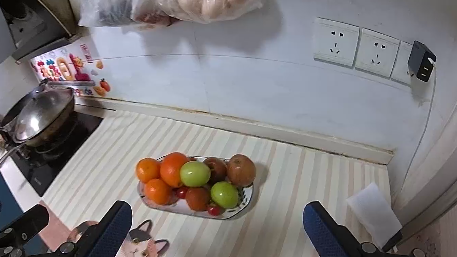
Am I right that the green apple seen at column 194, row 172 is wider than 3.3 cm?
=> yes
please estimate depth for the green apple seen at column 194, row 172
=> About 41.4 cm from the camera.
